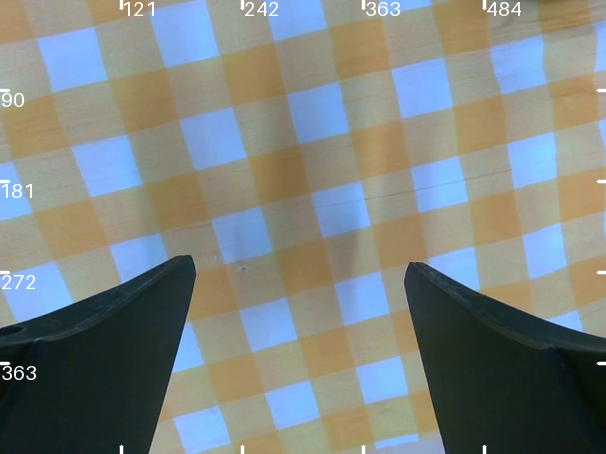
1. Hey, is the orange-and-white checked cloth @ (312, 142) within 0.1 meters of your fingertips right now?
yes
